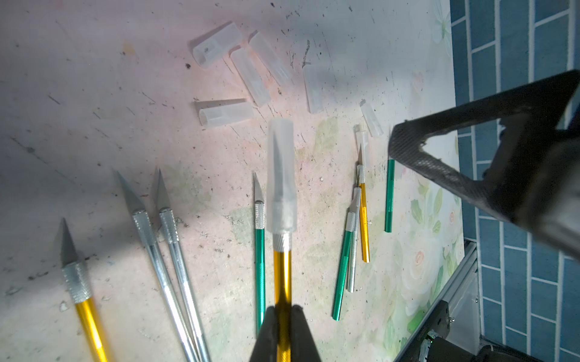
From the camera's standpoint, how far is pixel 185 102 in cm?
13.6

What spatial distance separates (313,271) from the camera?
210 mm

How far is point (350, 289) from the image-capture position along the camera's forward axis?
0.24 m

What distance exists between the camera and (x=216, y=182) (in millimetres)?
150

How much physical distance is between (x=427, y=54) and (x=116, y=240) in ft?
1.50

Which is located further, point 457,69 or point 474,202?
point 457,69

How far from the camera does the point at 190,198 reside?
0.14 m

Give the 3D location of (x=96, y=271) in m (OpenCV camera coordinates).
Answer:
(-0.107, 0.042, 0.116)

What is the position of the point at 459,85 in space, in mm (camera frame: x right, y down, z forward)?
(378, -217, 438)

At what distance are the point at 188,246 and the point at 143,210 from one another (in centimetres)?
3.6

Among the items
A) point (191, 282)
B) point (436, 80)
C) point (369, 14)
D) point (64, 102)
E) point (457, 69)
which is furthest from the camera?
point (457, 69)

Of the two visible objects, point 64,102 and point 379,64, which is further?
point 379,64

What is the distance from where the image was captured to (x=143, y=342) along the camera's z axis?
13.0 centimetres

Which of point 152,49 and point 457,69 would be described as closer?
point 152,49

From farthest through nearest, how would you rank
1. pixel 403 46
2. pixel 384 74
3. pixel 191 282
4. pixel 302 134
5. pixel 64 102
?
pixel 403 46 → pixel 384 74 → pixel 302 134 → pixel 191 282 → pixel 64 102

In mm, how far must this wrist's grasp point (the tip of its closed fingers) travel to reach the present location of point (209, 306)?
85

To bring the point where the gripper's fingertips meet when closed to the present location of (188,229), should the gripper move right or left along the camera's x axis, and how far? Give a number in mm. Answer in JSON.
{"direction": "left", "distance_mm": 66}

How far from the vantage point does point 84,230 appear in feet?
0.37

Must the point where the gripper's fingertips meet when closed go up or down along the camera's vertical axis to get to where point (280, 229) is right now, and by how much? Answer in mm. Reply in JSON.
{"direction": "up", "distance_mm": 36}

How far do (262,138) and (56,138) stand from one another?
4.72 inches

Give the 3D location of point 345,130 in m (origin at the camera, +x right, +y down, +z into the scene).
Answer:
(0.068, -0.065, 0.226)

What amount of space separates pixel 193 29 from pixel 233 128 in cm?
6.4

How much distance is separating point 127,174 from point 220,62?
0.10 meters

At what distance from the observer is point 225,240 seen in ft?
0.52

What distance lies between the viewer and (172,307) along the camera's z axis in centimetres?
13.7

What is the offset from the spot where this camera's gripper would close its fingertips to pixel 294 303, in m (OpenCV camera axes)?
(0.010, 0.050, 0.102)

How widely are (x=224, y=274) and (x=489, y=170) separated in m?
0.17
